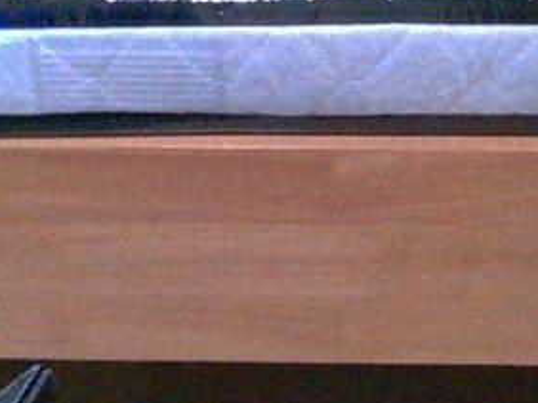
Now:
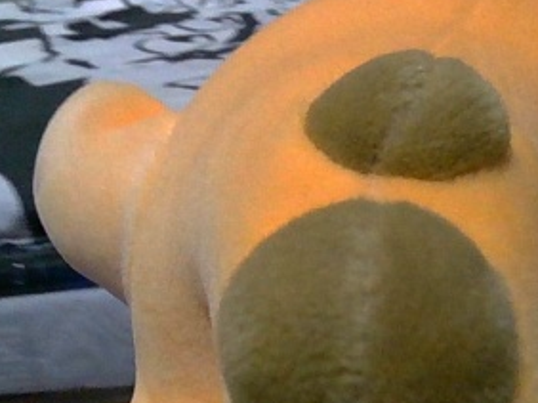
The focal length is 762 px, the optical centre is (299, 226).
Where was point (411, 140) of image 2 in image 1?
moved
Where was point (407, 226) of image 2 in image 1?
moved
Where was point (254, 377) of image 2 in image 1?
moved
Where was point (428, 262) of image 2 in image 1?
moved
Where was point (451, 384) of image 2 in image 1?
moved
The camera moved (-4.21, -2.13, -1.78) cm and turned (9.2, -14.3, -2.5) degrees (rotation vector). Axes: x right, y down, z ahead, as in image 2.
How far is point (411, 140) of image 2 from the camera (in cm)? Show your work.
Match in image 1: it moved, so can't triangulate
Depth ~ 6.8 cm
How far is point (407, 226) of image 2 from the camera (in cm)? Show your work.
Match in image 1: it moved, so can't triangulate
Depth ~ 6.3 cm
